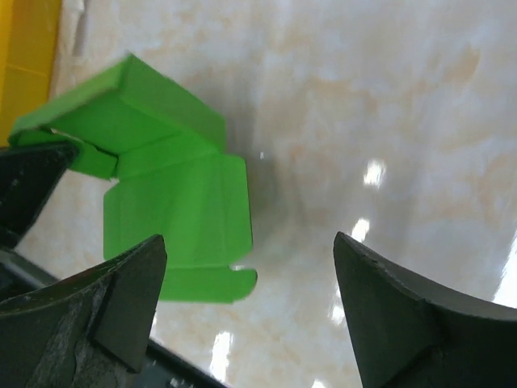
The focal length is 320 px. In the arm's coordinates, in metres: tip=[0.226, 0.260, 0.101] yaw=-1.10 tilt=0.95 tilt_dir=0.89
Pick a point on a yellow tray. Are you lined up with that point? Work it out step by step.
Yellow tray: at (29, 22)
Spot straight below the gripper: (313, 221)
Gap right in the image: about -0.288 m
Gap up in the image: about 0.189 m
Image right, in the arm's axes = (cos(yaw), sin(yaw)) = (cos(-1.10), sin(-1.10)) = (0.454, -0.891)
Image up, in the arm's axes = (-sin(yaw), cos(yaw)) = (0.891, 0.454)
Move = gap right * image right + gap up * image up = -0.288 * (0.454, -0.891) + 0.189 * (0.891, 0.454) = (0.038, 0.342) m
New position = tip + move = (0.226, 0.260) + (0.038, 0.342) = (0.264, 0.602) m
Length of the move = sqrt(0.038^2 + 0.342^2) = 0.344 m
Lined up (within 0.02 m)? 0.344 >= 0.02, so no
